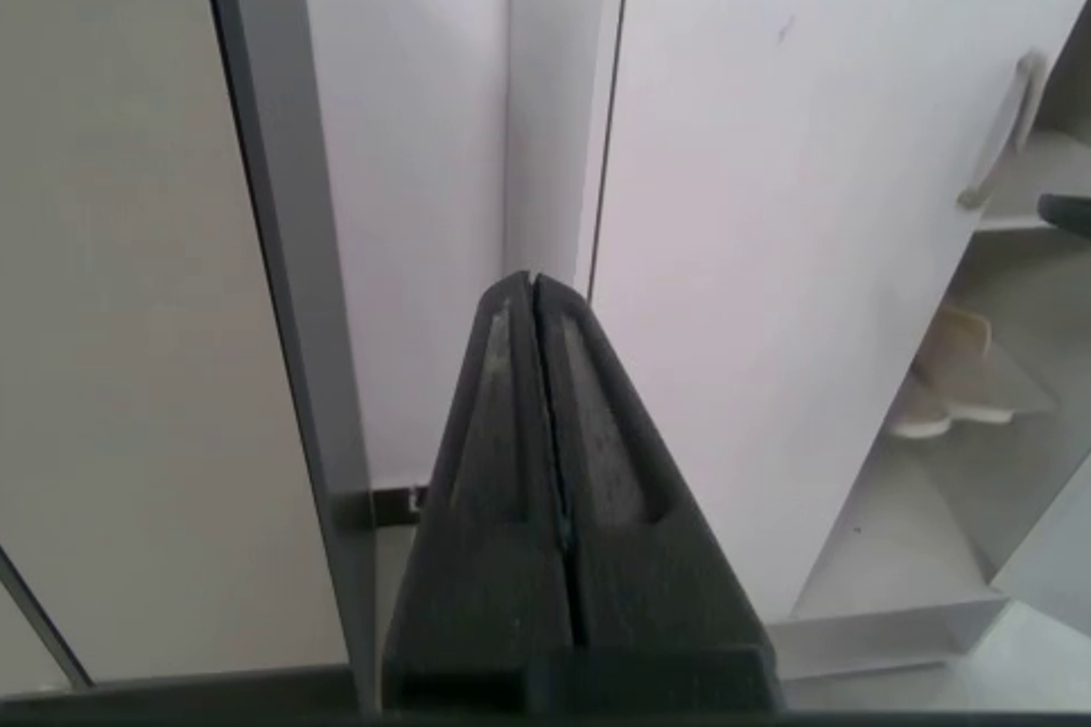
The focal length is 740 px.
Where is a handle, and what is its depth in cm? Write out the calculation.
Location: (1028, 82)
Opposite edges: (975, 209), (1043, 54)
Apparent size = √((1043 − 975)² + (209 − 54)²) = 169 px
Actual size ≈ 9.8 cm
Depth = focal length × actual size / apparent size = 740 × 9.8 / 169 = 42.9 cm
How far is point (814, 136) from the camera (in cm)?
43.9
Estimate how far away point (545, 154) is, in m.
0.544
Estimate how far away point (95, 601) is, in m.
0.626
